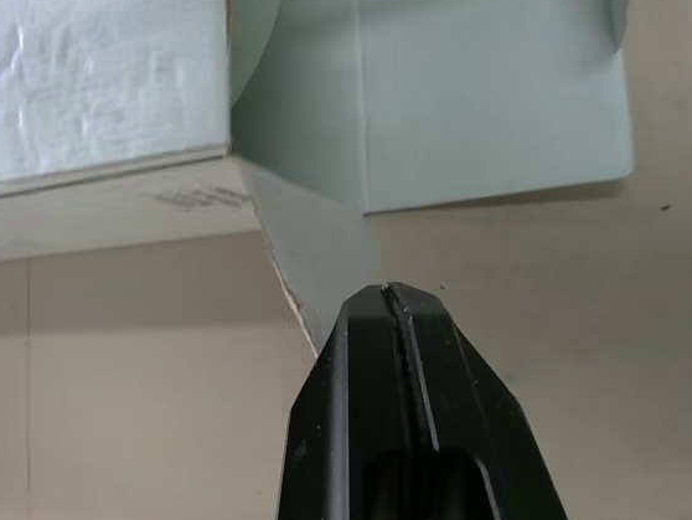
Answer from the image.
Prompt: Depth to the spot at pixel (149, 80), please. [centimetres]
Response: Measured from the camera, the spot at pixel (149, 80) is 10.0 centimetres away.

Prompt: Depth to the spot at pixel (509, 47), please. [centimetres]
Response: Measured from the camera, the spot at pixel (509, 47) is 15.7 centimetres away.

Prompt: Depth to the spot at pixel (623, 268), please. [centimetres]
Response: Measured from the camera, the spot at pixel (623, 268) is 14.0 centimetres away.

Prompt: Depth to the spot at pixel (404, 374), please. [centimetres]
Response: Measured from the camera, the spot at pixel (404, 374) is 6.7 centimetres away.

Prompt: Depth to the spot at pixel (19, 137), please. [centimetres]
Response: Measured from the camera, the spot at pixel (19, 137) is 11.2 centimetres away.

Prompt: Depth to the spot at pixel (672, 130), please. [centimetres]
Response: Measured from the camera, the spot at pixel (672, 130) is 13.8 centimetres away.

